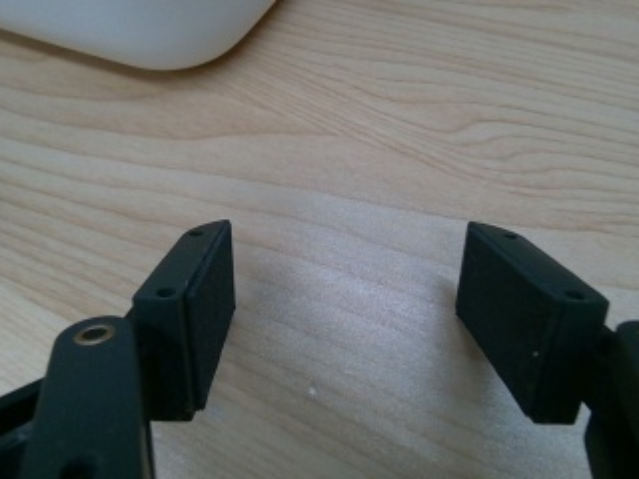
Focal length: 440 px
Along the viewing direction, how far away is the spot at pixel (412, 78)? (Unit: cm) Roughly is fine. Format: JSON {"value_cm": 15}
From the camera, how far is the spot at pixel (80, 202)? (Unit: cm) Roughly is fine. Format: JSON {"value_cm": 13}
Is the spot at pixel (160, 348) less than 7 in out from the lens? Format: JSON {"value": true}
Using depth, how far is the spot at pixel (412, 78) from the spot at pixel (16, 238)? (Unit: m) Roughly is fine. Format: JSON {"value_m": 0.13}
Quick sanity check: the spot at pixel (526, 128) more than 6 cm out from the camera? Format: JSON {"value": true}
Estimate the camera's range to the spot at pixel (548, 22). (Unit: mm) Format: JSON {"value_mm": 162}
